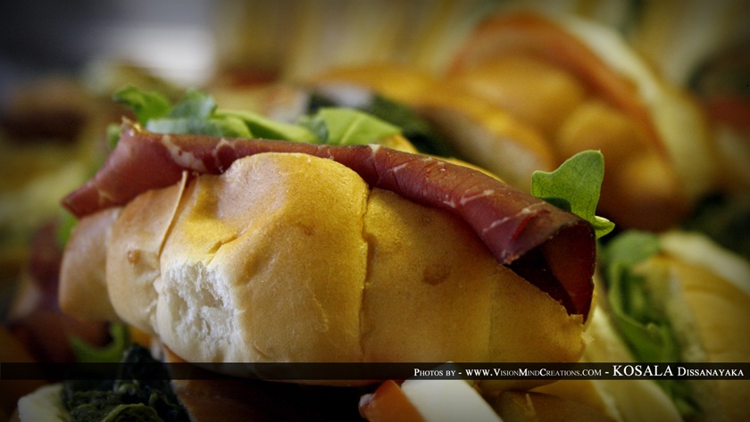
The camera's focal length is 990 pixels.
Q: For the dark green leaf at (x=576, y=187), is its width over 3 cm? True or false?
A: False.
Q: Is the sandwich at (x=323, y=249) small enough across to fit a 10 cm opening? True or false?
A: True.
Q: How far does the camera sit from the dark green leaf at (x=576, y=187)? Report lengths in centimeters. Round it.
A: Approx. 19 cm.
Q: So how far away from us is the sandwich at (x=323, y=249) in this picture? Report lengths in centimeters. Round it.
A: Approx. 19 cm.
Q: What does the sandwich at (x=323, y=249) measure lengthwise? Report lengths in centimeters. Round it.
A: Approx. 10 cm.
